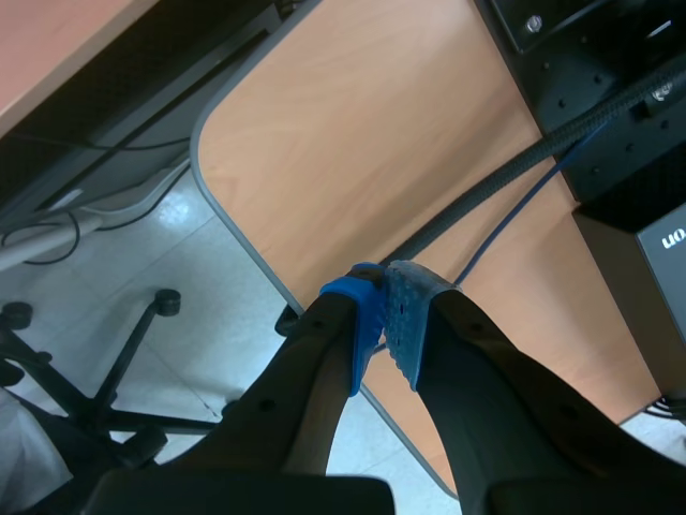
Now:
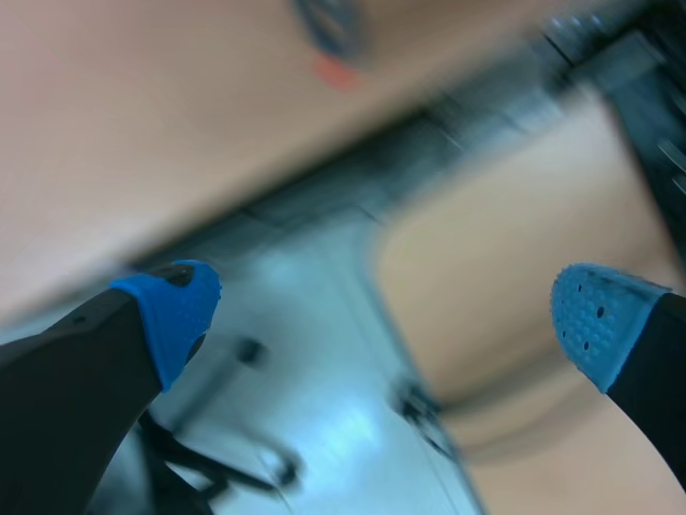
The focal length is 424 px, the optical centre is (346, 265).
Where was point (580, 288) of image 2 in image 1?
on the gripper
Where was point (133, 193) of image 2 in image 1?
out of view
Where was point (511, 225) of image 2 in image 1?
[340, 84]
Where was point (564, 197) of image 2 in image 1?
[393, 39]
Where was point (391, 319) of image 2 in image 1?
[230, 224]
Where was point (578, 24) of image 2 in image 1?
out of view
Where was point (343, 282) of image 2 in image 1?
hidden
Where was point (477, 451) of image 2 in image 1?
hidden
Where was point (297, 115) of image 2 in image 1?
out of view
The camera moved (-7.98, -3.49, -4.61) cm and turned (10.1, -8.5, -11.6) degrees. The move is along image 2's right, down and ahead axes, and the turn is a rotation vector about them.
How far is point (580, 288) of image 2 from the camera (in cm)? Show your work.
Match in image 1: it moves with the camera, so can't triangulate
Depth ≈ 10.0 cm
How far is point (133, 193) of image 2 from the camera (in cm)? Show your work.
Match in image 1: out of view, so can't triangulate
Depth ≈ 40.5 cm
